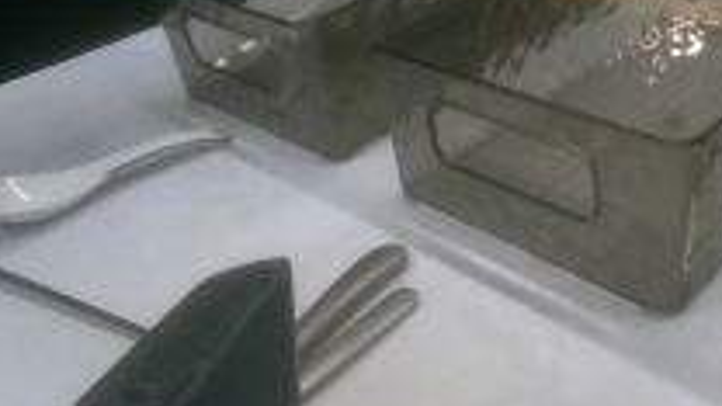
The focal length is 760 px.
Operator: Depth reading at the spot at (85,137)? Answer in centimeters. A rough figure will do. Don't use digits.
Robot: forty-seven centimetres
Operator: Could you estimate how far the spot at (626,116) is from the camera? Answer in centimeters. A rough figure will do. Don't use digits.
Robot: thirty-nine centimetres
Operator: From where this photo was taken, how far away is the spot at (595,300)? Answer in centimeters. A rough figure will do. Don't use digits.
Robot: twenty-eight centimetres
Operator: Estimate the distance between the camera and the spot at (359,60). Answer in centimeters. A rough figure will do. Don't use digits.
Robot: thirty-nine centimetres
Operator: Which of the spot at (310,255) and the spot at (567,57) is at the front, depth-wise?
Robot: the spot at (310,255)
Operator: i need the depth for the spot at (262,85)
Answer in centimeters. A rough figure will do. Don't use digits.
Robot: forty-two centimetres
